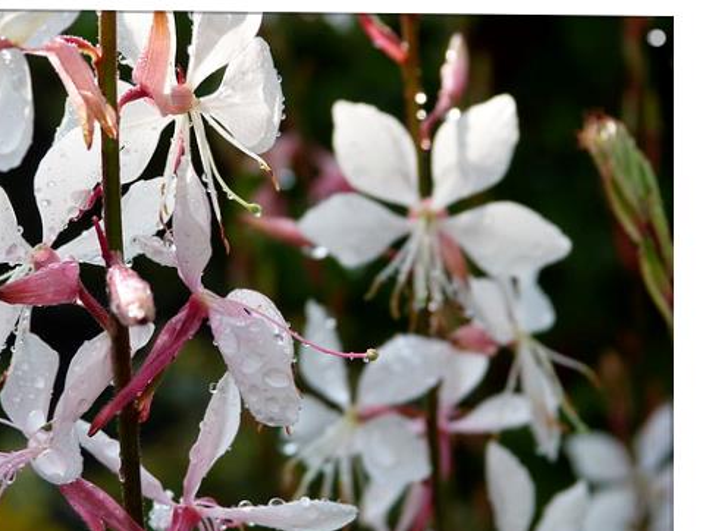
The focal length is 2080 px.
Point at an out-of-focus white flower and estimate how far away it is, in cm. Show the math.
Pixel: (427, 216)
Edge pixels: (348, 181), (565, 236)
Size in the image = √((565 − 348)² + (236 − 181)²) = 224 px
Physical size ≈ 2.9 cm
Depth = focal length × physical size ÷ size in the image = 2080 × 2.9 ÷ 224 = 26.9 cm
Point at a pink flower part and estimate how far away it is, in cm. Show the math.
Pixel: (80, 87)
Edge pixels: (52, 40), (112, 137)
Size in the image = √((112 − 52)² + (137 − 40)²) = 114 px
Physical size ≈ 1.0 cm
Depth = focal length × physical size ÷ size in the image = 2080 × 1.0 ÷ 114 = 18.2 cm
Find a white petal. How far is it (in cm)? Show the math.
Pixel: (291, 515)
Edge pixels: (204, 514), (355, 517)
Size in the image = √((355 − 204)² + (517 − 514)²) = 151 px
Physical size ≈ 1.4 cm
Depth = focal length × physical size ÷ size in the image = 2080 × 1.4 ÷ 151 = 19.3 cm
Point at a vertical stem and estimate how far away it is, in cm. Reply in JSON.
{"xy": [116, 244], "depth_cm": 19.1}
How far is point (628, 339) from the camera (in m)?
0.328
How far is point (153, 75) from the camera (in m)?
0.193
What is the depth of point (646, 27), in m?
0.294
